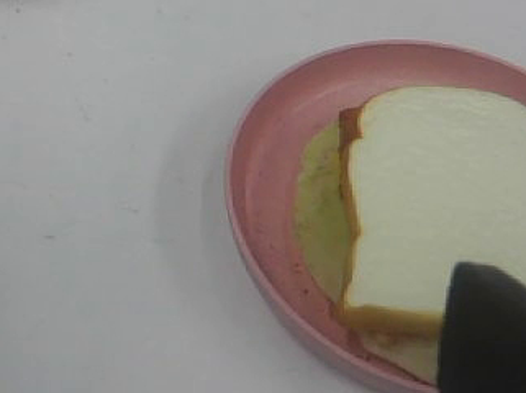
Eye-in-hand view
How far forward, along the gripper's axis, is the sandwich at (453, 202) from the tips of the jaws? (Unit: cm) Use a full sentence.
The remaining forward travel before the fingers are even with the sandwich at (453, 202) is 23.2cm.
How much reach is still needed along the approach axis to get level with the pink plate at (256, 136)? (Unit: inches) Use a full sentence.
In the gripper's forward direction, the gap from the tips to the pink plate at (256, 136) measures 12.0in.
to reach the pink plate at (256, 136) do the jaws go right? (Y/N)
Y.
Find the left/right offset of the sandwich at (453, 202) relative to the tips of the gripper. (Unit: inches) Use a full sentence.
The left/right displacement of the sandwich at (453, 202) relative to the tool tip is 4.6in right.
